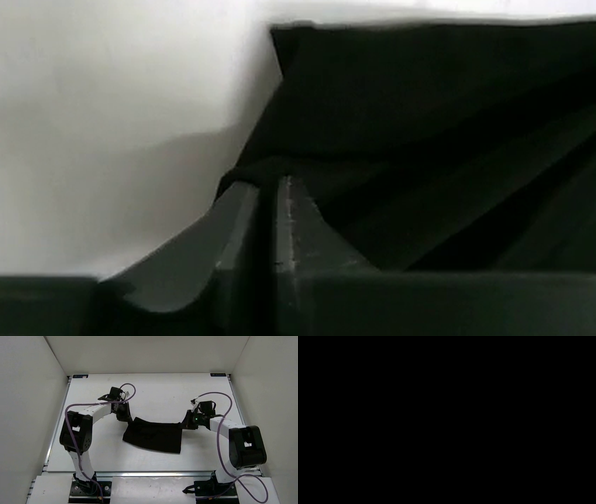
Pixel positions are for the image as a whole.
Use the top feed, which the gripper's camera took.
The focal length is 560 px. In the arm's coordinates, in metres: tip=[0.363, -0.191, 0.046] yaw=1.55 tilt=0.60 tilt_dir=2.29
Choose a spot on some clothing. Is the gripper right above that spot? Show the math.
Clothing: at (512, 134)
Where the gripper would land: (226, 134)
Gap right in the picture ~ 0.115 m
Gap up in the picture ~ -0.023 m
Picture right, in the arm's axes = (cos(yaw), sin(yaw)) = (cos(1.55), sin(1.55)) = (0.021, 1.000)
Picture up, in the arm's axes = (-sin(yaw), cos(yaw)) = (-1.000, 0.021)
Move = gap right * picture right + gap up * picture up = 0.115 * (0.021, 1.000) + (-0.023) * (-1.000, 0.021) = (0.025, 0.115) m
Goal = tip + move = (0.363, -0.191) + (0.025, 0.115) = (0.388, -0.076) m
Distance to move = sqrt(0.025**2 + 0.115**2) = 0.118 m
Lined up (within 0.02 m)? 0.118 >= 0.02, so no
